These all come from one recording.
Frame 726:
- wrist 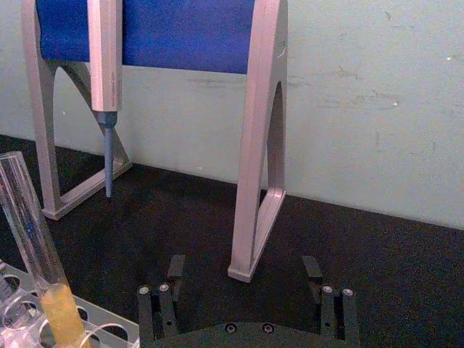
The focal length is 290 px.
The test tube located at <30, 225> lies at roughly 16.9 centimetres from the camera.
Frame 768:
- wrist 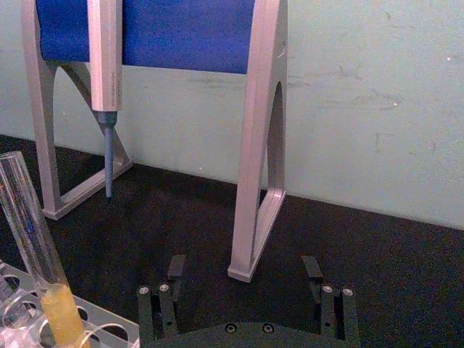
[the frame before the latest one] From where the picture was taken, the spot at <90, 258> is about 33.4 centimetres away.
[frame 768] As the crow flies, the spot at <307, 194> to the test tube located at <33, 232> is 35.1 centimetres.
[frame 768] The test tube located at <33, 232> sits 17.0 centimetres from the camera.
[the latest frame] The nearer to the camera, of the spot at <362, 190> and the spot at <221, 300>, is the spot at <221, 300>.
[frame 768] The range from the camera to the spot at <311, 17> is 31.7 centimetres.
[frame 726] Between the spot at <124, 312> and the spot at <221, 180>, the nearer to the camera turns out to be the spot at <124, 312>.
